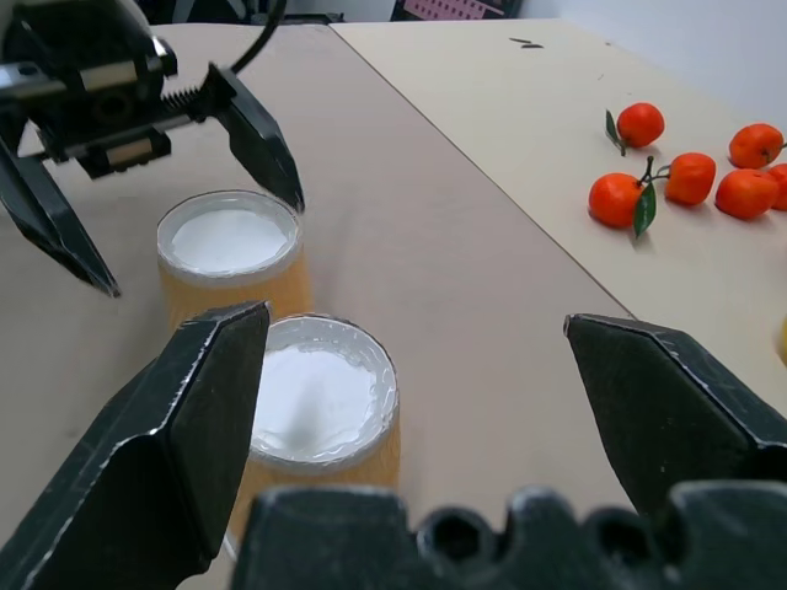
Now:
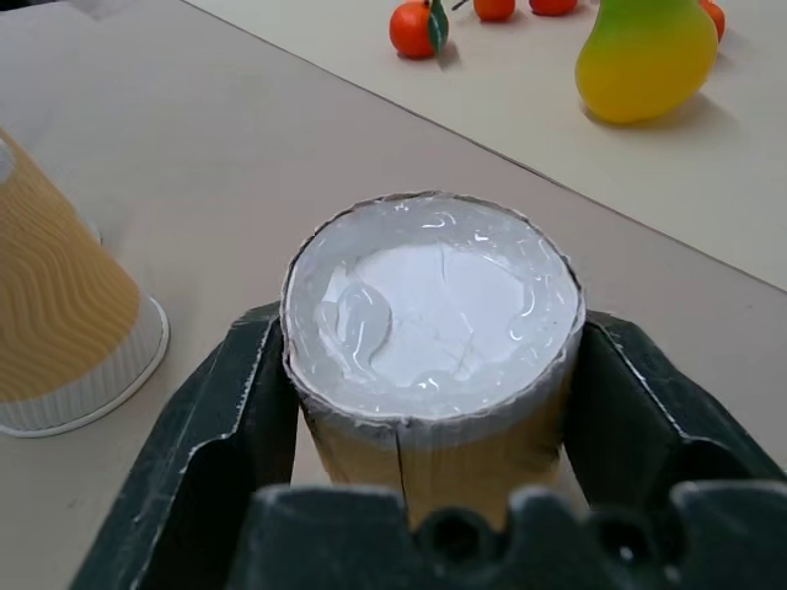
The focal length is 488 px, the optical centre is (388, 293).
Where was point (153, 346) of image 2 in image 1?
hidden
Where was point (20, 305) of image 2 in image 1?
hidden
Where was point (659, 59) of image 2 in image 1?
out of view
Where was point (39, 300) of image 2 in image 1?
hidden
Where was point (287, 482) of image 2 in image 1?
on the gripper
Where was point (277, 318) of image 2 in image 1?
on the gripper
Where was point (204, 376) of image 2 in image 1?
on the gripper
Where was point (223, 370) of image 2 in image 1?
on the gripper
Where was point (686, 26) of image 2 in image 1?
out of view
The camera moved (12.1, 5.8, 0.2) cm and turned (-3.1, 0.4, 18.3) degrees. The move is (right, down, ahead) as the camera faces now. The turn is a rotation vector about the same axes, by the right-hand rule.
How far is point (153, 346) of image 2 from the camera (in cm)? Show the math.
Same point in image 1: hidden, so can't triangulate
Depth ≈ 19.9 cm
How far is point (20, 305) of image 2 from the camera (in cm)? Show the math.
Same point in image 1: hidden, so can't triangulate
Depth ≈ 14.8 cm
